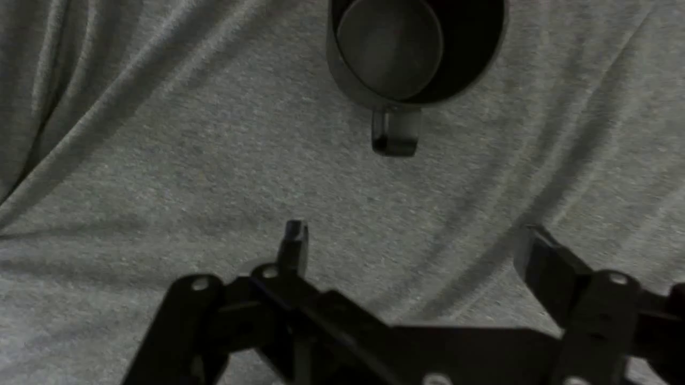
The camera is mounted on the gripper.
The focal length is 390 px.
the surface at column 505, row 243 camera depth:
0.317 meters
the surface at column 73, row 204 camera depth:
0.289 meters
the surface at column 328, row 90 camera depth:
0.288 meters
